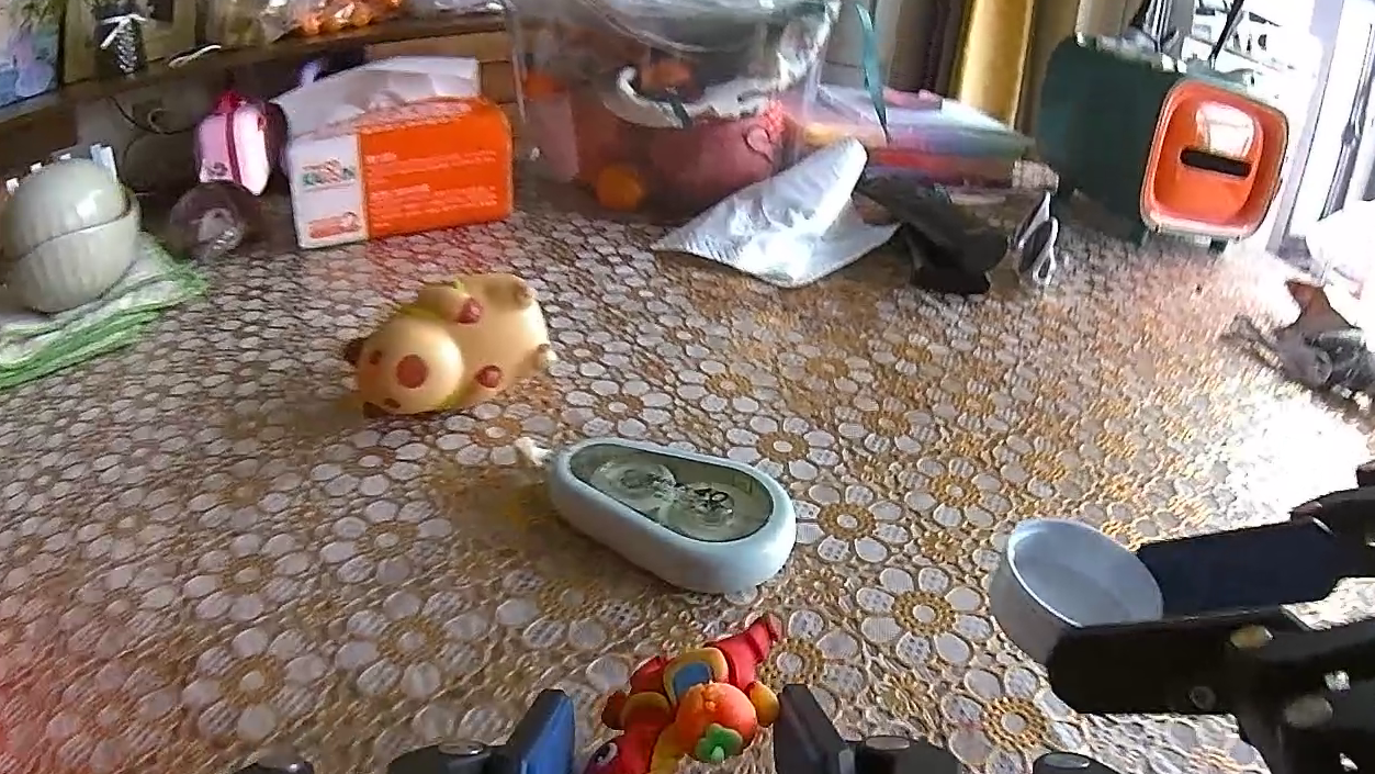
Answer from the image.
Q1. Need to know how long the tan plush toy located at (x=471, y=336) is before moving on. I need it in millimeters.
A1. ~73 mm

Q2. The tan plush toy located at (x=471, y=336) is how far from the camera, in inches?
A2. ~11 in

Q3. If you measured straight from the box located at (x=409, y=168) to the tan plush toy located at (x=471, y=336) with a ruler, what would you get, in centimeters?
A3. ~20 cm

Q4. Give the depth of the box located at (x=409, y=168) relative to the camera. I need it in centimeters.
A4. ~42 cm

